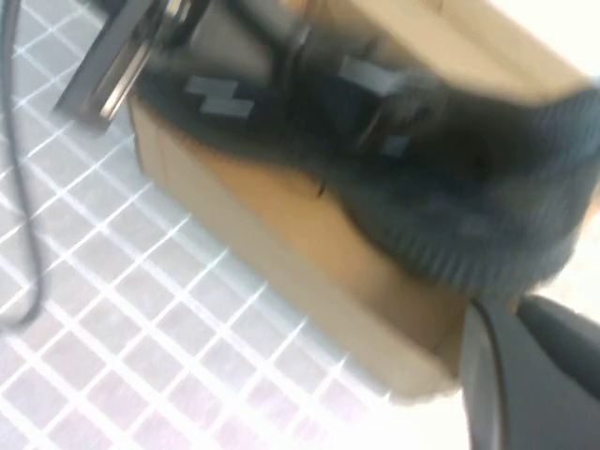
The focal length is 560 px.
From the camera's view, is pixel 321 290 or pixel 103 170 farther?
pixel 103 170

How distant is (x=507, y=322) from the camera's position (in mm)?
97

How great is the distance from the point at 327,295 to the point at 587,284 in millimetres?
303

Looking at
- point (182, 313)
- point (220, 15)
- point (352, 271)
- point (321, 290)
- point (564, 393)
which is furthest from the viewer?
point (352, 271)

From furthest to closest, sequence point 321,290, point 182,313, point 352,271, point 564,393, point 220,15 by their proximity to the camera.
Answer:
point 352,271 → point 182,313 → point 321,290 → point 220,15 → point 564,393

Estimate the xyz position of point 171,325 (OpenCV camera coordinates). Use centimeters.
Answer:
(-10.2, 8.0, 47.9)

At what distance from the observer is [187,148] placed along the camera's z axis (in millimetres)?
407

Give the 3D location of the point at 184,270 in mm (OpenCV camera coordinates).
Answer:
(-95, 35, 499)

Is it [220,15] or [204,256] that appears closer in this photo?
[220,15]

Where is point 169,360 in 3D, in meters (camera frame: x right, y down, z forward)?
(-0.101, 0.107, 0.468)

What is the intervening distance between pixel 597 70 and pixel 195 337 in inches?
18.95

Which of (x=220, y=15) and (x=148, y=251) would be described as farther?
(x=148, y=251)

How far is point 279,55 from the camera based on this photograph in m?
0.250

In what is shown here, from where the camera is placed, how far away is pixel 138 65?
0.752ft

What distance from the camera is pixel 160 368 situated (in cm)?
46.4

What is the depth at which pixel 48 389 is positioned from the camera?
17.51 inches

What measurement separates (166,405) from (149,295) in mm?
92

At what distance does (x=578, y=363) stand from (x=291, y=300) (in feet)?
1.352

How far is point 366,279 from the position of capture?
0.520 metres

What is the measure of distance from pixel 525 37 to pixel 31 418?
1.884ft

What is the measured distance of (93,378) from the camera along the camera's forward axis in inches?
17.85

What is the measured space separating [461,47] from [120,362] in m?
0.423

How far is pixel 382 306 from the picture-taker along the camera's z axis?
51.3cm
